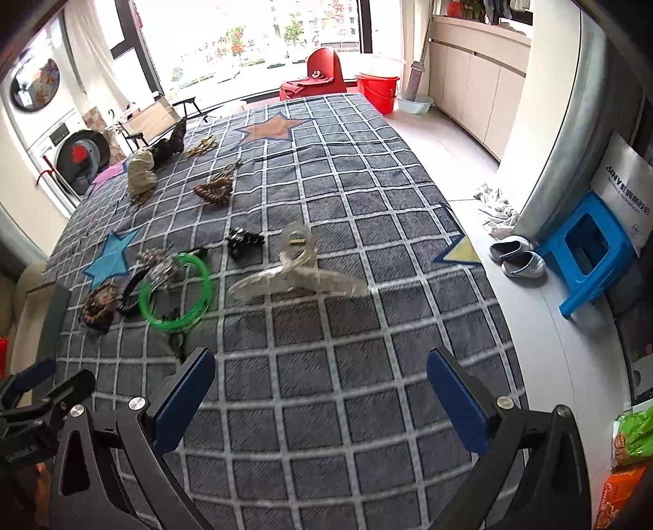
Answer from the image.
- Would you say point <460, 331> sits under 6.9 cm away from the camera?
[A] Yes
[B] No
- B
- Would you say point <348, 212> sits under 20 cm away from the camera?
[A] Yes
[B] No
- B
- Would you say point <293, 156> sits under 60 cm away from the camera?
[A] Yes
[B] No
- A
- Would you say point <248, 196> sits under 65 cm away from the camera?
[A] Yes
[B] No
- A
